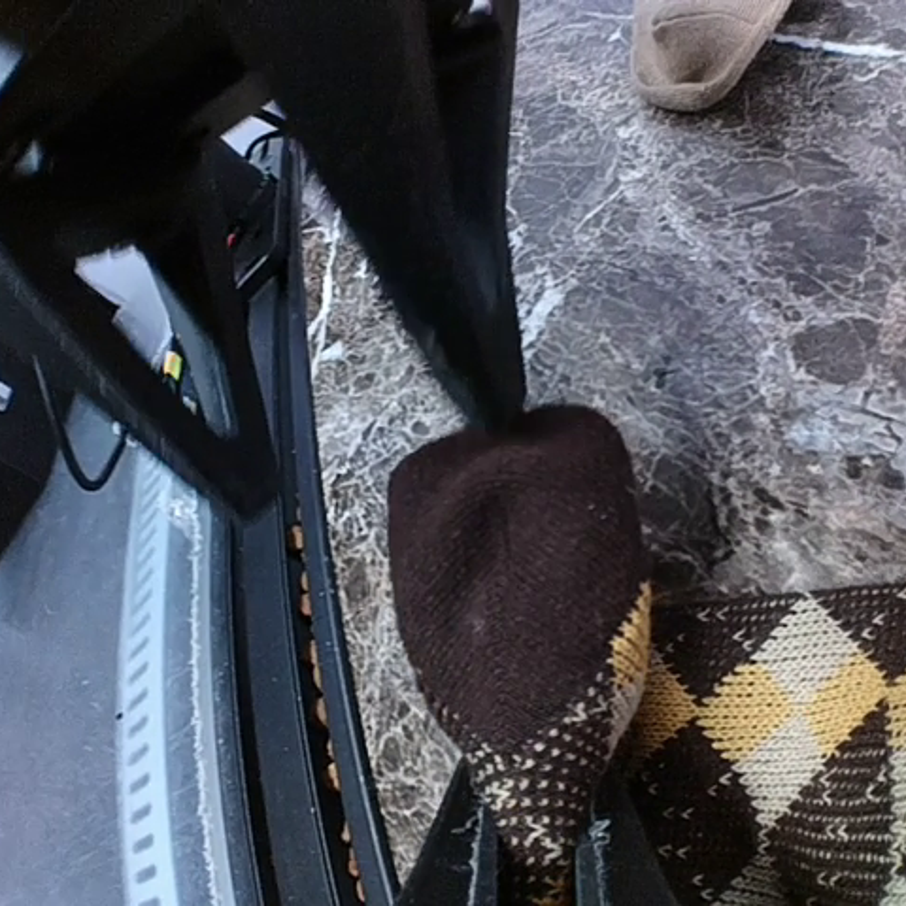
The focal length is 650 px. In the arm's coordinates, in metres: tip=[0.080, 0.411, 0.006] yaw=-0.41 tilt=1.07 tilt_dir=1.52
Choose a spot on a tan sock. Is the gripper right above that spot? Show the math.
Tan sock: pixel (693, 46)
Going straight down, the gripper lands at: (538, 783)
Offset right in the picture ≈ 0.054 m
Offset up in the picture ≈ 0.175 m
Picture right, in the arm's axes = (cos(yaw), sin(yaw)) = (cos(-0.41), sin(-0.41)) = (0.917, -0.399)
Picture up, in the arm's axes = (-sin(yaw), cos(yaw)) = (0.399, 0.917)
Move = offset right · picture right + offset up · picture up = 0.054 · (0.917, -0.399) + 0.175 · (0.399, 0.917) = (0.119, 0.139) m
New position = tip + move = (0.080, 0.411) + (0.119, 0.139) = (0.199, 0.550) m
Distance to move = √(0.119² + 0.139²) = 0.183 m
Lined up (within 0.02 m)? 0.183 ≥ 0.02, so no
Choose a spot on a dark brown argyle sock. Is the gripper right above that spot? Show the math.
Dark brown argyle sock: pixel (518, 561)
Going straight down, the gripper lands at: (538, 783)
Offset right in the picture ≈ 0.011 m, ignoring height (the point only appears left of the landing spot because of the viewpoint)
Offset up in the picture ≈ 0.029 m
Picture right, in the arm's axes = (cos(yaw), sin(yaw)) = (cos(-0.41), sin(-0.41)) = (0.917, -0.399)
Picture up, in the arm's axes = (-sin(yaw), cos(yaw)) = (0.399, 0.917)
Move = offset right · picture right + offset up · picture up = 0.011 · (0.917, -0.399) + 0.029 · (0.399, 0.917) = (0.022, 0.022) m
New position = tip + move = (0.080, 0.411) + (0.022, 0.022) = (0.102, 0.433) m
Distance to move = √(0.022² + 0.022²) = 0.031 m
Lined up (within 0.02 m)? 0.031 ≥ 0.02, so no
